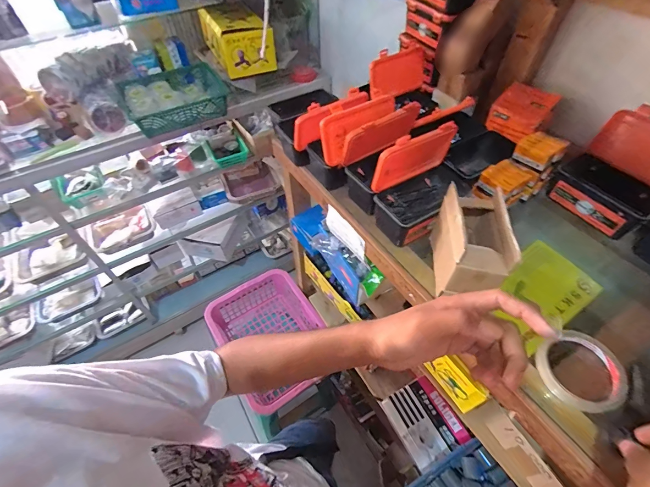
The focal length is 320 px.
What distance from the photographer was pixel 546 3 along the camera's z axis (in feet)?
1.684

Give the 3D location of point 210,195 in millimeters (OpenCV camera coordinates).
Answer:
(-482, -200, 1365)

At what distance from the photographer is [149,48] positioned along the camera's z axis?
1041 mm

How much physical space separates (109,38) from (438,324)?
119.8cm

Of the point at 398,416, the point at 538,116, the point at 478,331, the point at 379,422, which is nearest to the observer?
the point at 478,331

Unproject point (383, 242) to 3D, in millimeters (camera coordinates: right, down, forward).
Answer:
(96, -1, 536)

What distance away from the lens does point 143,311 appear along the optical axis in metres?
1.545

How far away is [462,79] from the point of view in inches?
25.08

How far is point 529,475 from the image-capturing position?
537mm

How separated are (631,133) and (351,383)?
1215mm

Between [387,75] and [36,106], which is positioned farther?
[36,106]

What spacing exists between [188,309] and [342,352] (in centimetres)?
147.2

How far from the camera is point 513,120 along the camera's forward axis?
575 millimetres

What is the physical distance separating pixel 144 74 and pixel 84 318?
1013mm

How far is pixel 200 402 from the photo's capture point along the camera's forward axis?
0.362 m

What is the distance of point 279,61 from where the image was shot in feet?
3.455

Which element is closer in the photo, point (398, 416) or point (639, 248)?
point (639, 248)

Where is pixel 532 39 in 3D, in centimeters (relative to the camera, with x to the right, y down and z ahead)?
(35.6, -34.9, 55.6)

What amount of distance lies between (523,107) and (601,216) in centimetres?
22.2

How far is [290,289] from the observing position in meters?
1.259

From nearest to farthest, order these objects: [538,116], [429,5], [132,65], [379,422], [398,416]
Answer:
[538,116] → [429,5] → [398,416] → [132,65] → [379,422]

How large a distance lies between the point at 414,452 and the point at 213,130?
121.6cm

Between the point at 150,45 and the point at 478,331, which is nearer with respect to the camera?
the point at 478,331
